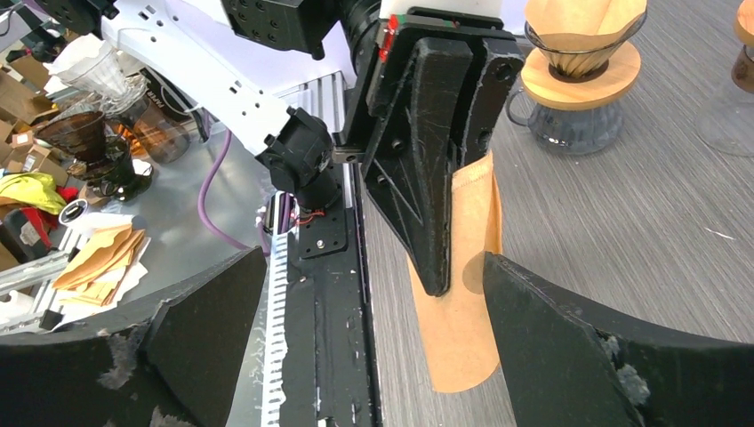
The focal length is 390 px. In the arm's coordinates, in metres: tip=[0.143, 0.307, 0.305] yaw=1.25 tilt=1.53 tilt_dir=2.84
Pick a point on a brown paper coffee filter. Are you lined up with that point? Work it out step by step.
Brown paper coffee filter: at (577, 26)
Where the gripper would land if it went straight down: (423, 341)
Gap right in the image ≈ 0.169 m
Gap up in the image ≈ 0.292 m
Image right, in the arm's axes = (cos(yaw), sin(yaw)) = (cos(1.25), sin(1.25)) = (0.315, 0.949)
Image up, in the arm's axes = (-sin(yaw), cos(yaw)) = (-0.949, 0.315)
Move = gap right · image right + gap up · image up = 0.169 · (0.315, 0.949) + 0.292 · (-0.949, 0.315) = (-0.224, 0.252) m
New position = tip + move = (0.143, 0.307) + (-0.224, 0.252) = (-0.081, 0.559) m
Distance to move = √((-0.224)² + 0.252²) = 0.337 m
Lined up (within 0.02 m)? 0.337 ≥ 0.02, so no
